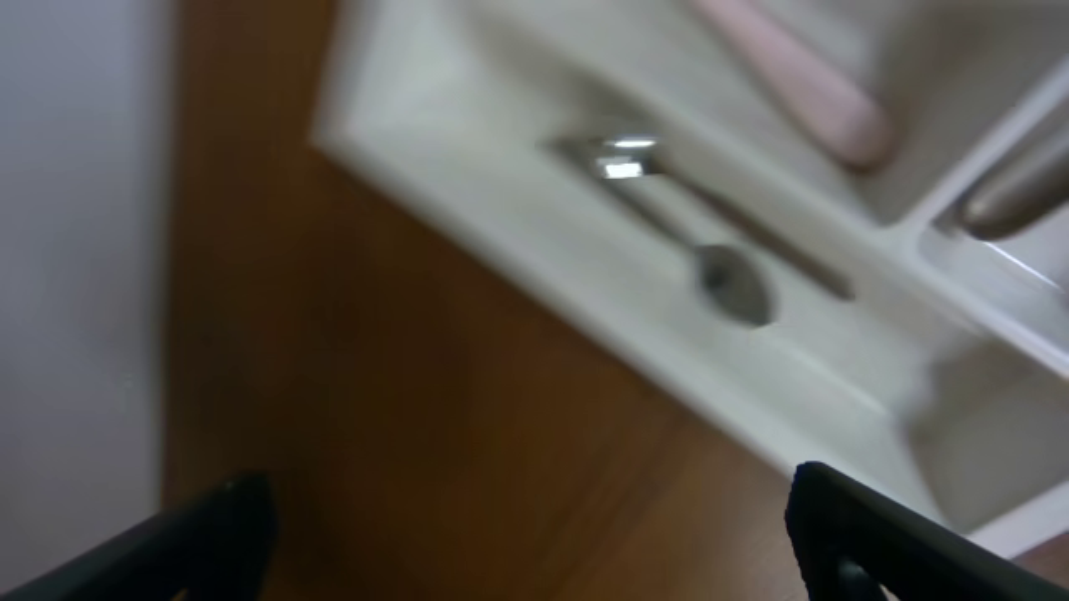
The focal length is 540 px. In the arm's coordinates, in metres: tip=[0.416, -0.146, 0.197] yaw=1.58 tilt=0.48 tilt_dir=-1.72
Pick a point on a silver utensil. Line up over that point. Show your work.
Silver utensil: pixel (732, 284)
Spot straight below the gripper: (725, 236)
Error right in the picture ≈ 0.006 m
Error up in the picture ≈ -0.024 m
Picture right, in the arm's axes = (cos(yaw), sin(yaw)) = (cos(1.58), sin(1.58)) = (-0.009, 1.000)
Picture up, in the arm's axes = (-sin(yaw), cos(yaw)) = (-1.000, -0.009)
Move = error right × picture right + error up × picture up = 0.006 × (-0.009, 1.000) + (-0.024) × (-1.000, -0.009) = (0.024, 0.006) m
Target = tip + move = (0.416, -0.146) + (0.024, 0.006) = (0.440, -0.140) m
Length of the move = √(0.024² + 0.006²) = 0.025 m
Already lined up (within 0.02 m)? 0.025 ≥ 0.02, so no
